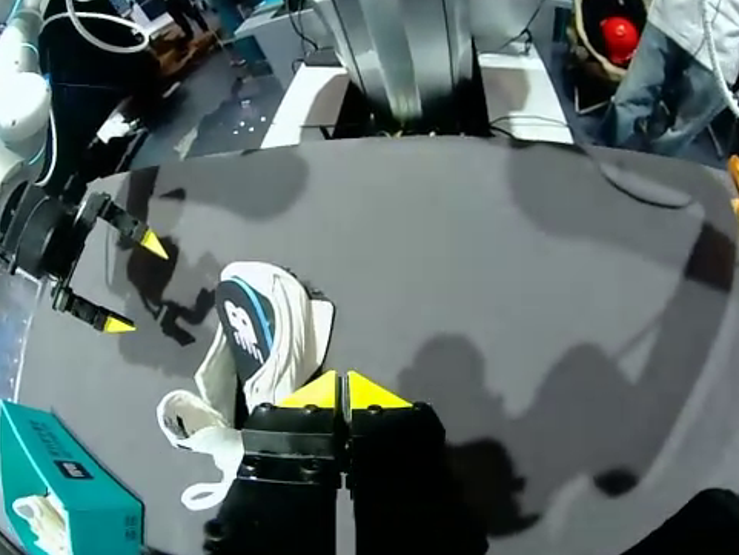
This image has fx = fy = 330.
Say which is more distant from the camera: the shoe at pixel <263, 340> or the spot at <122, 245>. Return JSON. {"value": "spot at <122, 245>"}
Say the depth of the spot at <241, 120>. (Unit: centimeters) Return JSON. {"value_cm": 177.0}
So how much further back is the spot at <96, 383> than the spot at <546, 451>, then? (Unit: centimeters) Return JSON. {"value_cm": 14.7}
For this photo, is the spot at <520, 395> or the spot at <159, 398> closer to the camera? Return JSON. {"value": "spot at <520, 395>"}
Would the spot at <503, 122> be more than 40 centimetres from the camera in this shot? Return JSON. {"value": true}
